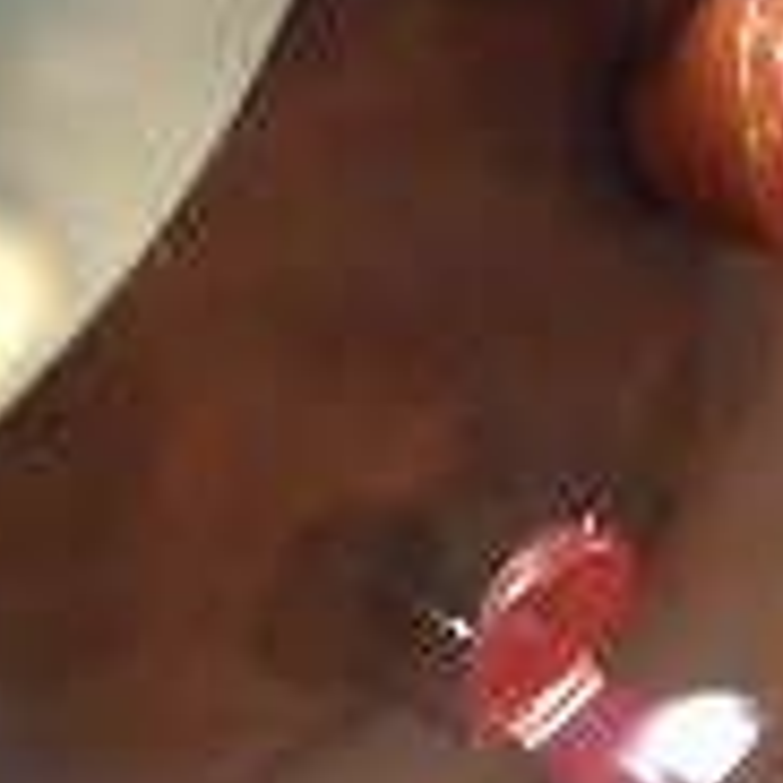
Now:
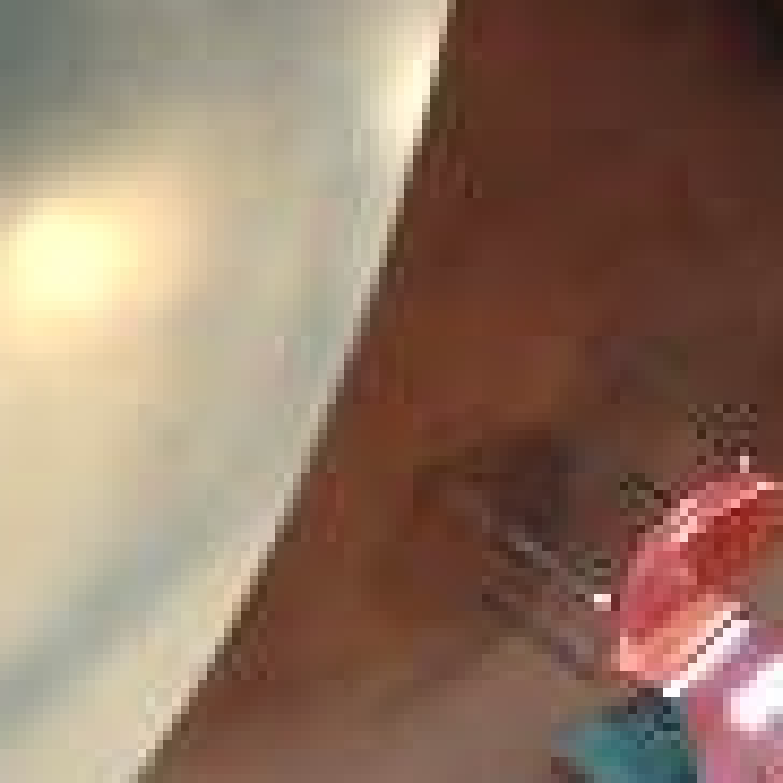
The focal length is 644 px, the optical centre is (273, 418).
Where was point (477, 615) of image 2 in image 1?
[345, 686]
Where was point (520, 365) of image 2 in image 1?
[395, 446]
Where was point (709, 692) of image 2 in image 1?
[573, 743]
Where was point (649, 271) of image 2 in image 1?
[512, 378]
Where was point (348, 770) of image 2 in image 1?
out of view
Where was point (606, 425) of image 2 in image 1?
[473, 516]
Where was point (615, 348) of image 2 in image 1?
[481, 444]
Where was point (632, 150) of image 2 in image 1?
[498, 273]
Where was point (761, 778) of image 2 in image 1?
out of view
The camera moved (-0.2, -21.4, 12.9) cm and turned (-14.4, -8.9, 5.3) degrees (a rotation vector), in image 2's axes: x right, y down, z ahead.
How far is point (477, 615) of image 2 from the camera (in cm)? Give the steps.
Same point in image 1: (345, 686)
Lens distortion: too large to triangulate
Depth by eye ≈ 147.3 cm
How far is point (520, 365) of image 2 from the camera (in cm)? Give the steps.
Same point in image 1: (395, 446)
Lens distortion: too large to triangulate
Depth by eye ≈ 117.5 cm
